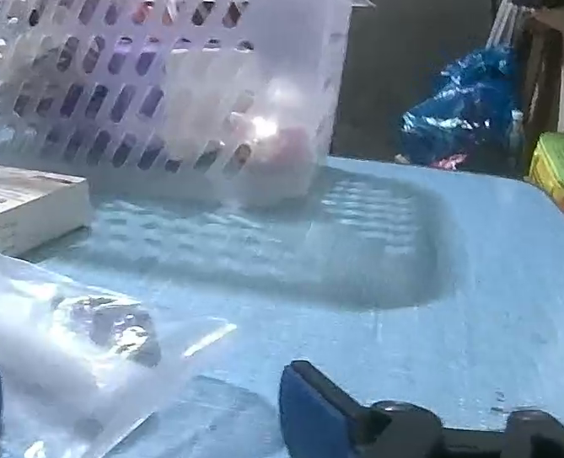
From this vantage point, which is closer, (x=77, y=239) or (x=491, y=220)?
(x=77, y=239)

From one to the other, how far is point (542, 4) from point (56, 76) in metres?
1.356

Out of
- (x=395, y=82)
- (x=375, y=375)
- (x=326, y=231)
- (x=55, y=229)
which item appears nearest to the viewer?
(x=375, y=375)

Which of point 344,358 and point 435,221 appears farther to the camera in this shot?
point 435,221

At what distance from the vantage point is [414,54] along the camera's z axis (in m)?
2.655

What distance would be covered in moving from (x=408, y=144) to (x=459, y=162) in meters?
0.339

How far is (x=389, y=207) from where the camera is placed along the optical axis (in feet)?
1.177

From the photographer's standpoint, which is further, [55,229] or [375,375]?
[55,229]

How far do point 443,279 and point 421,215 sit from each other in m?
0.091

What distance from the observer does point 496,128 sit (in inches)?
61.45

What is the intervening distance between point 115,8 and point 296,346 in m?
0.198

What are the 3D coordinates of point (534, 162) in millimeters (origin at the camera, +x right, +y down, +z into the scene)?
(538, -136, 1249)

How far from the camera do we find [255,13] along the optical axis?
11.31 inches

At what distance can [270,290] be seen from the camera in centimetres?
24.1

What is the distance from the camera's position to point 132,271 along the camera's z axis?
0.244 meters

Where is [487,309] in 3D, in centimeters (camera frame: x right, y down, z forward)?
(8.2, 3.1, 23.8)

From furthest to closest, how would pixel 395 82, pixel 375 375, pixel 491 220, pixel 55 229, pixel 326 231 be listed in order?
1. pixel 395 82
2. pixel 491 220
3. pixel 326 231
4. pixel 55 229
5. pixel 375 375

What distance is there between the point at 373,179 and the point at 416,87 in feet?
7.900

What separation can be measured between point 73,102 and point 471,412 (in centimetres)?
26.2

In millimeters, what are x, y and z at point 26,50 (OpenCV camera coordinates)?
(-139, -101, 320)

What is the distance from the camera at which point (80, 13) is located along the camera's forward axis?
30.2 centimetres

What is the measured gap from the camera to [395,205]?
365 mm

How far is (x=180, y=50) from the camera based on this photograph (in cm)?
30.3
